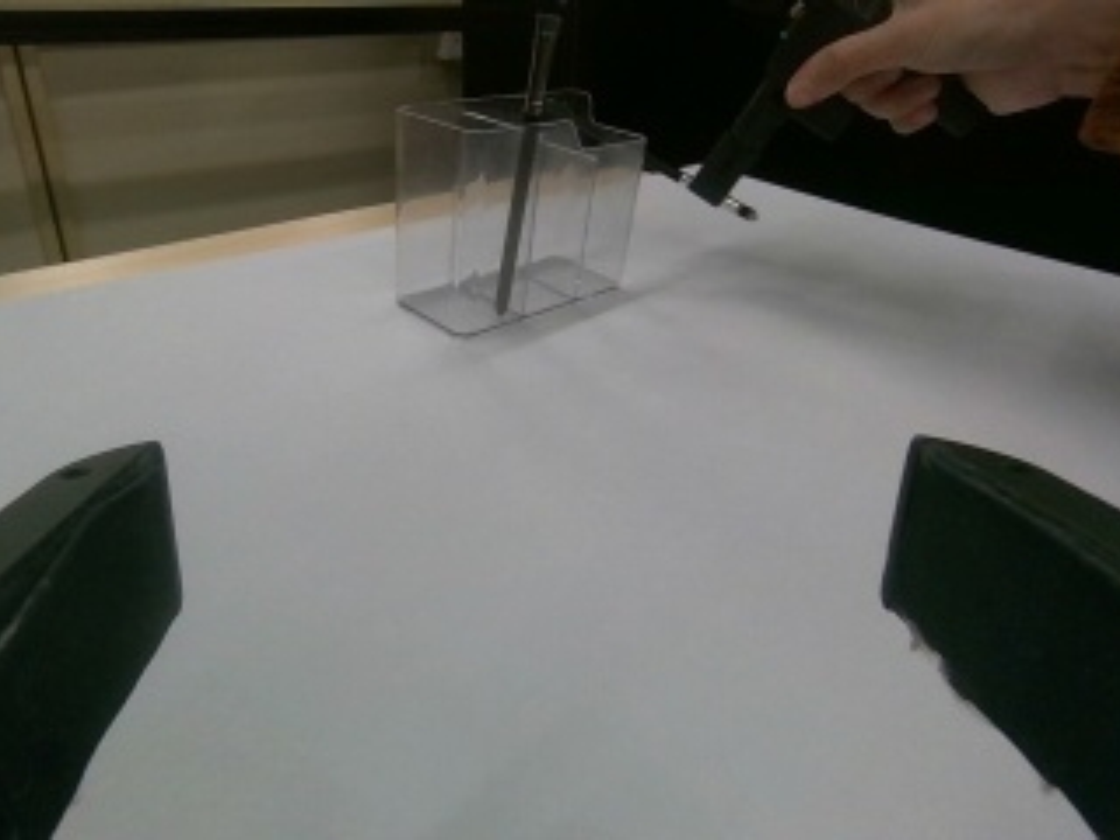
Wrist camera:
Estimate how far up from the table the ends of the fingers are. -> The tips are 4 in up.
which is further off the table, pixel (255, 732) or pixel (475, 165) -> Pixel (475, 165) is higher.
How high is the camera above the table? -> The camera is at 7 in.
